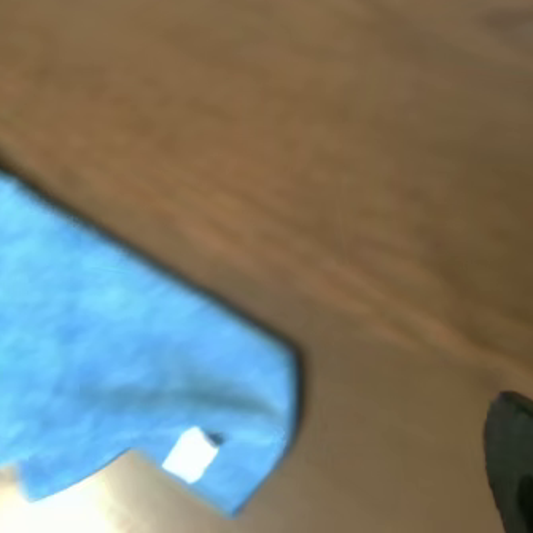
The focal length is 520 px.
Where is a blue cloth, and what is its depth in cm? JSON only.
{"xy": [35, 320], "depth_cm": 35.7}
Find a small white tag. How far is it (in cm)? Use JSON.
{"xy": [194, 451], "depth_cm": 31.9}
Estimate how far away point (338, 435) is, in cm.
31.1
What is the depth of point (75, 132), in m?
0.396
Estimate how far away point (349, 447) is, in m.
0.308
